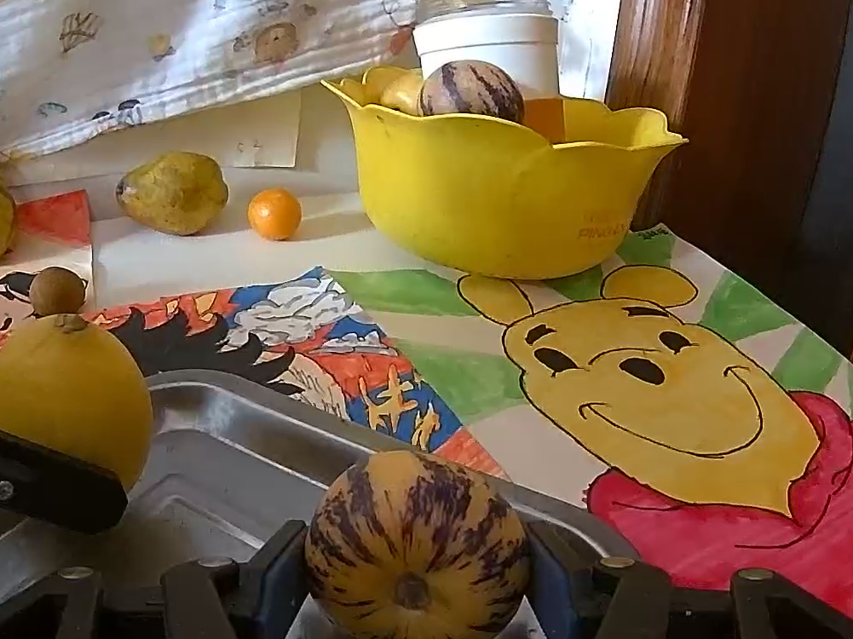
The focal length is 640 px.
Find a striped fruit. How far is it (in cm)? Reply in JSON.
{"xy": [417, 558], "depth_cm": 11.9}
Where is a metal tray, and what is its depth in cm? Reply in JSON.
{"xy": [241, 457], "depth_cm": 21.8}
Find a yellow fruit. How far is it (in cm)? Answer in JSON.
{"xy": [61, 384], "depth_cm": 15.2}
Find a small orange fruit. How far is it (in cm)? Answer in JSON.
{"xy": [274, 211], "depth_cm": 38.2}
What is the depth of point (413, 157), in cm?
31.1
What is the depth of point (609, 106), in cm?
44.3
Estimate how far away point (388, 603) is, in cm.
12.1
